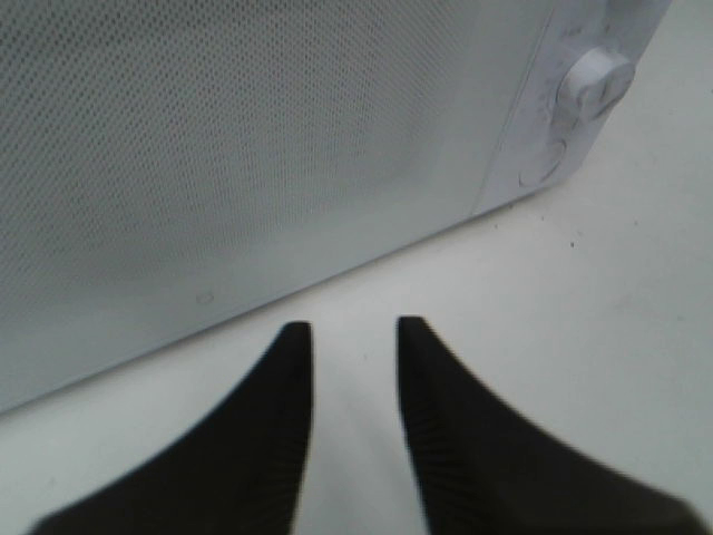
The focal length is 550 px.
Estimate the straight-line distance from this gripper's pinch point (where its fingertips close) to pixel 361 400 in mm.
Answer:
169

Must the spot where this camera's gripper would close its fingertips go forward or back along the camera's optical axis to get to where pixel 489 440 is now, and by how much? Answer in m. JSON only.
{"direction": "back", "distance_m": 0.048}

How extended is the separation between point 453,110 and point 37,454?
24.7cm

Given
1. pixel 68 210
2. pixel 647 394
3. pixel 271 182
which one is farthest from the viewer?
pixel 647 394

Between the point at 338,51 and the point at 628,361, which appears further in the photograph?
the point at 628,361

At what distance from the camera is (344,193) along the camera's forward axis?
0.26 metres

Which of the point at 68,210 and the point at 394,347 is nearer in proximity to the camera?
the point at 68,210

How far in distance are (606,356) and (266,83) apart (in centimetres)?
23.9

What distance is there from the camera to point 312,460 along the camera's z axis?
0.26 meters

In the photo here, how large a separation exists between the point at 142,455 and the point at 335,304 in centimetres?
12.4

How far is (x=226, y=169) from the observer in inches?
8.27

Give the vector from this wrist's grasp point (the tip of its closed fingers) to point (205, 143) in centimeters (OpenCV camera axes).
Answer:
(-5.3, -6.7, 7.5)

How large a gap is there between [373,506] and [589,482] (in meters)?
0.21

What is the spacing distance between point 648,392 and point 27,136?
1.010 ft

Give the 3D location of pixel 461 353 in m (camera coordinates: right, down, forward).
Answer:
(0.059, 0.061, 0.303)

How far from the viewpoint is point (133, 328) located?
25.7cm

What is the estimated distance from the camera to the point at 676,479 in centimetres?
26.9

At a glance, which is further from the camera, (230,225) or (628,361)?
(628,361)

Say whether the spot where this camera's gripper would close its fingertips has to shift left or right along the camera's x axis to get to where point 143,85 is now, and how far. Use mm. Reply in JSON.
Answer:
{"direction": "left", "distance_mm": 64}

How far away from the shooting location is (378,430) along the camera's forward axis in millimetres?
273

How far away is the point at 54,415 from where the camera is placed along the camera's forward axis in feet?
0.87

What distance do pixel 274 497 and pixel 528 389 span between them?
24.8 centimetres

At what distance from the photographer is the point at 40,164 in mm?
171

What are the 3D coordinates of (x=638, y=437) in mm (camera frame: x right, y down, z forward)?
(144, 98, 281)

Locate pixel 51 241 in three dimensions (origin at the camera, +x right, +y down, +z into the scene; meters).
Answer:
(-0.107, -0.001, 0.196)

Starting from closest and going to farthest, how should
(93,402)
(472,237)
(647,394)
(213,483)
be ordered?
(213,483), (93,402), (647,394), (472,237)

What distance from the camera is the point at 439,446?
0.268ft
